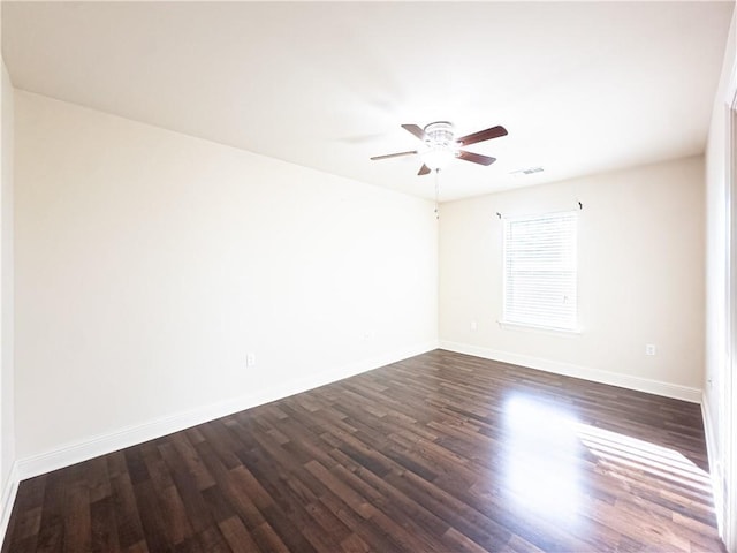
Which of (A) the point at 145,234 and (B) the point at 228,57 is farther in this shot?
(A) the point at 145,234

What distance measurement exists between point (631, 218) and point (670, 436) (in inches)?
89.3

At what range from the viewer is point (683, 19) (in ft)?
4.98

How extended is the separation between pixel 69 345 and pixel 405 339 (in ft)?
12.6

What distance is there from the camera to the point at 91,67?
189cm

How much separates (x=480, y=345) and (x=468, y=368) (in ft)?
2.45

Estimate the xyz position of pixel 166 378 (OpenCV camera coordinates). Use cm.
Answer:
(-169, 85, 273)

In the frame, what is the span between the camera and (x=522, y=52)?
175cm

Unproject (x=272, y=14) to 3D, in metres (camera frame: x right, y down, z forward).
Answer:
(-0.44, -1.21, 1.51)

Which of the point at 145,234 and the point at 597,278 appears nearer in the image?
the point at 145,234

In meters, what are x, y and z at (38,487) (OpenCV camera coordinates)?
(-2.07, 1.32, 2.05)

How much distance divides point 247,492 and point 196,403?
1.21m

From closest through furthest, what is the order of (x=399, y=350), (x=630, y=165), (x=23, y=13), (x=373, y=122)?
(x=23, y=13) → (x=373, y=122) → (x=630, y=165) → (x=399, y=350)

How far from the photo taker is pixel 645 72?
75.2 inches

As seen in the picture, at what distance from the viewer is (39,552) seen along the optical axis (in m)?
1.58

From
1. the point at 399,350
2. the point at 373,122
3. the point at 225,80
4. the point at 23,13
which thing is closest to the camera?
the point at 23,13

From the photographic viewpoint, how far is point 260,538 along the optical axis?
1.65 meters

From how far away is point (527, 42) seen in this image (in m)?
1.67

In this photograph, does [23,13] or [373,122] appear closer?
[23,13]

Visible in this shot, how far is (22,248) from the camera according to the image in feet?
6.98

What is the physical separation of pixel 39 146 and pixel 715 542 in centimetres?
449

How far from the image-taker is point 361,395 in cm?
350

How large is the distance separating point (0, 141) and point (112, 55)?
2.46 ft
